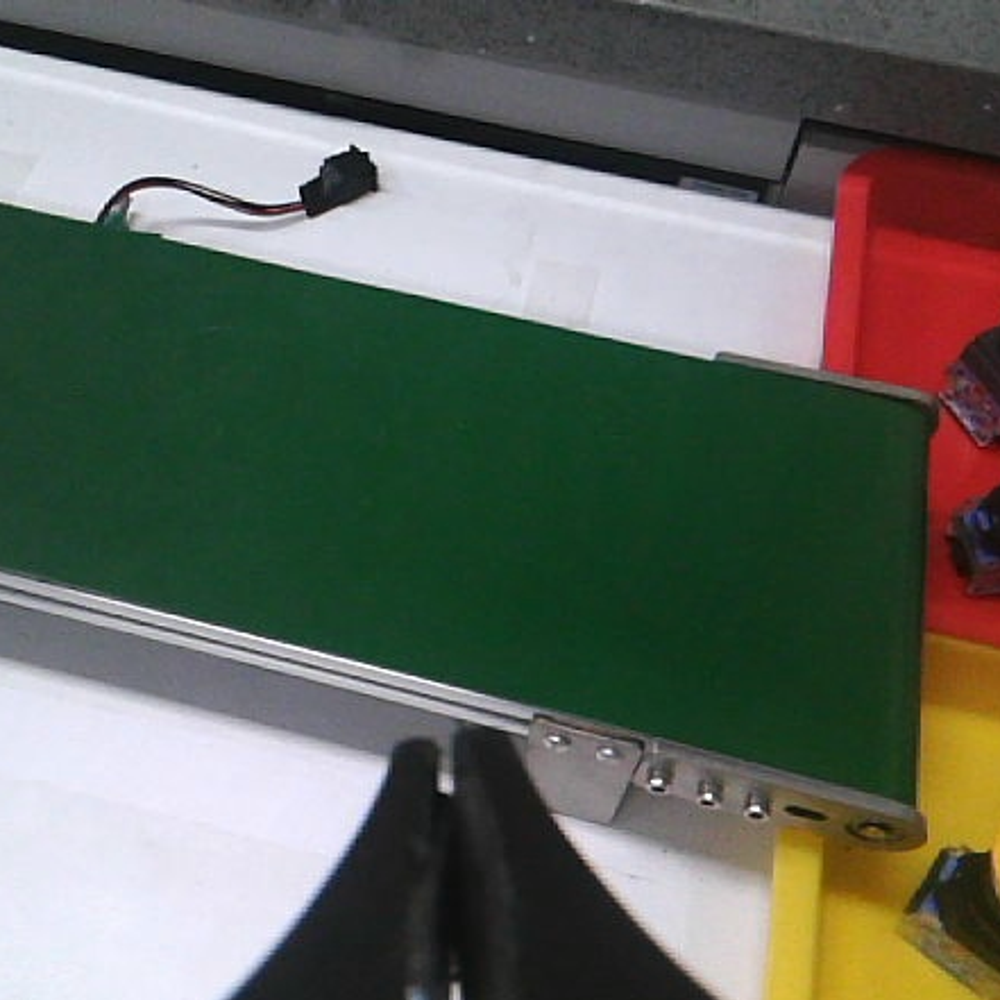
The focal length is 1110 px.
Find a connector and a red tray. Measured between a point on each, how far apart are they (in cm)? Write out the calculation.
Connector: pixel (345, 175), depth: about 53.8 cm
Red tray: pixel (939, 232), depth: about 53.0 cm
Offset across the image: about 28.2 cm
Depth offset = 53.8 - 53.0 = 0.8 cm
Distance = sqrt(offset across the image^2 + depth offset^2) = sqrt(28.2^2 + 0.8^2) = 28.2 cm
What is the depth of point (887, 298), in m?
0.52
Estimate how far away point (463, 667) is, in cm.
33.2
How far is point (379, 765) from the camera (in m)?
0.39
